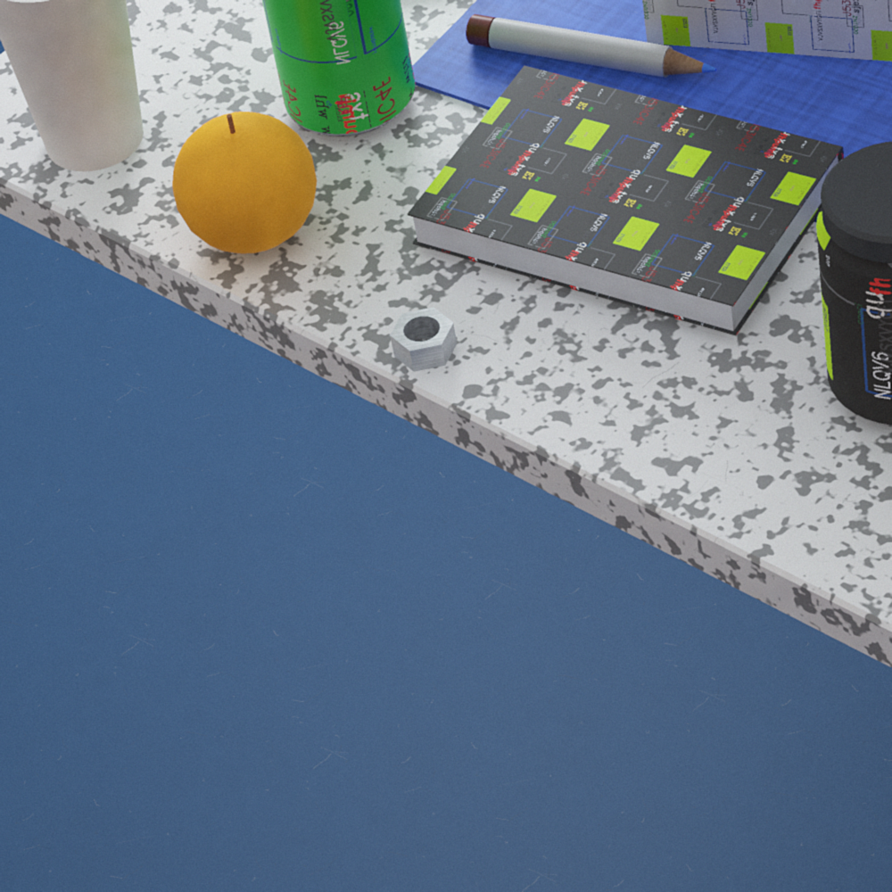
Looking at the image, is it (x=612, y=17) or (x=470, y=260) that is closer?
(x=470, y=260)

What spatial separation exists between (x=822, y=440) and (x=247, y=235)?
294mm

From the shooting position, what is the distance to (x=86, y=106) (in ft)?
5.447

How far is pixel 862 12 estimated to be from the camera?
165.0cm

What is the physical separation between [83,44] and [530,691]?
784mm

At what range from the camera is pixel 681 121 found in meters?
1.627

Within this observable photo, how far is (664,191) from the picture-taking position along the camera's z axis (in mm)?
1594

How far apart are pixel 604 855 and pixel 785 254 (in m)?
0.703

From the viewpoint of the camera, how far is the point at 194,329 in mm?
2587

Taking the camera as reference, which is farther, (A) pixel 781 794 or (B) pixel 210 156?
(A) pixel 781 794

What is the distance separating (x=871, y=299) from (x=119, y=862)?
0.947 m

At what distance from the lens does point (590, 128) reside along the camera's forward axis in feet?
5.357

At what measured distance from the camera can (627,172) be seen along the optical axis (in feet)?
5.271

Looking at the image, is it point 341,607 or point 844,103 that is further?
point 341,607

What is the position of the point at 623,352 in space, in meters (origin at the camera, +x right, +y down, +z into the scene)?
(0.080, -0.042, 1.553)

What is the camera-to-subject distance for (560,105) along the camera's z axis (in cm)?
164.7

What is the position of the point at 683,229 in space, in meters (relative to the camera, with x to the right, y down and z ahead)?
(0.109, -0.100, 1.573)
